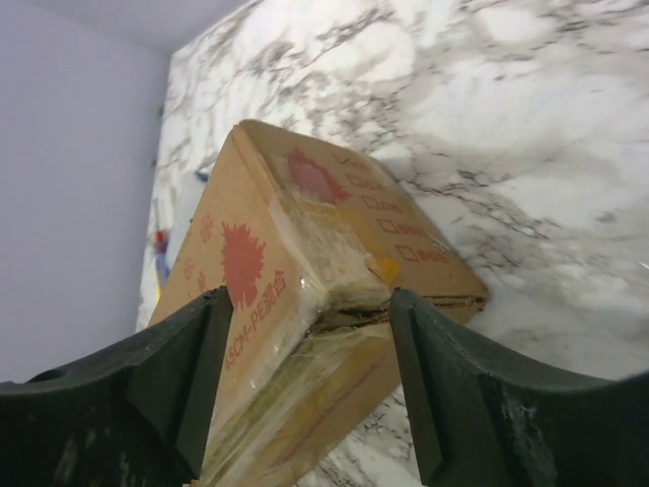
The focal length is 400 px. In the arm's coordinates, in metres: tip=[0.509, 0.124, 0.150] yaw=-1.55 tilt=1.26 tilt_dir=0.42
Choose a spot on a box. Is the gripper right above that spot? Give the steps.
Box: pixel (302, 225)
Spot straight below the gripper: (326, 299)
Gap right in the image ≈ -0.016 m
Gap up in the image ≈ 0.033 m
Image right, in the arm's axes = (cos(yaw), sin(yaw)) = (cos(-1.55), sin(-1.55)) = (0.021, -1.000)
Image up, in the arm's axes = (-sin(yaw), cos(yaw)) = (1.000, 0.021)
Move = gap right × image right + gap up × image up = -0.016 × (0.021, -1.000) + 0.033 × (1.000, 0.021) = (0.033, 0.017) m
Goal = tip + move = (0.509, 0.124) + (0.033, 0.017) = (0.542, 0.141) m
Length of the move = √(0.033² + 0.017²) = 0.037 m
Lined up (within 0.02 m)? 0.037 ≥ 0.02, so no
